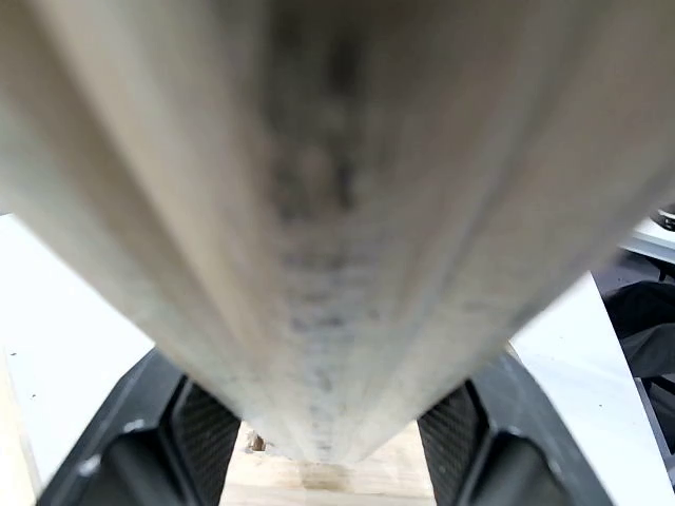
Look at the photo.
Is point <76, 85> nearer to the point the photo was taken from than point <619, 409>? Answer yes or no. Yes.
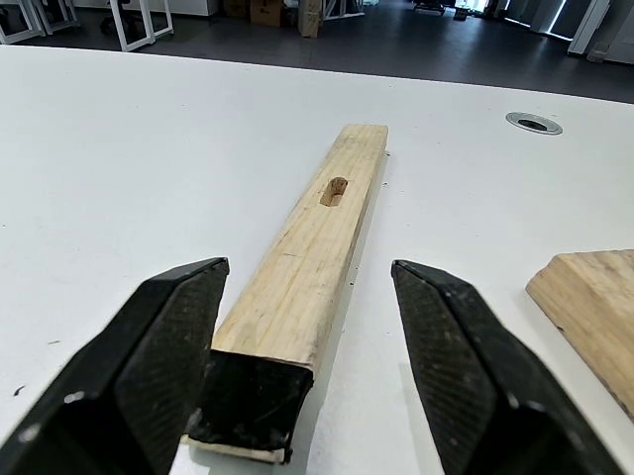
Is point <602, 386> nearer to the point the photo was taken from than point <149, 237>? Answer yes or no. Yes.
